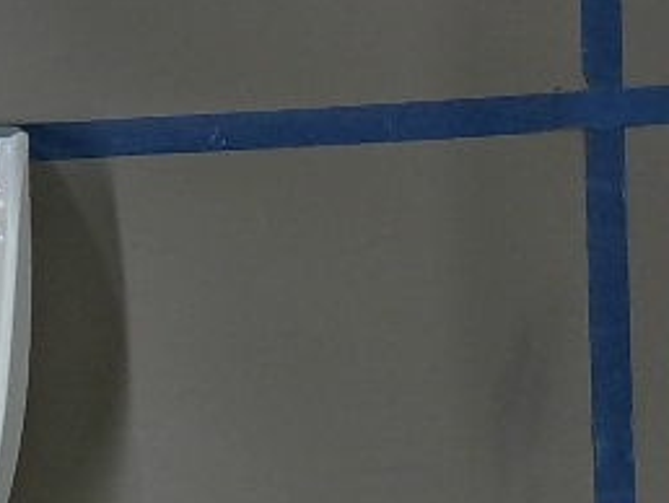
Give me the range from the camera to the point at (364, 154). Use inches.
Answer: I'd say 12.6 in.
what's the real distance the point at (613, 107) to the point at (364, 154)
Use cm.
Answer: Straight line: 6.3 cm.
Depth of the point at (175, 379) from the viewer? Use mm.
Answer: Roughly 314 mm.
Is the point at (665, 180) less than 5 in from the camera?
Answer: nope
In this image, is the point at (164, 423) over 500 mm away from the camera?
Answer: nope
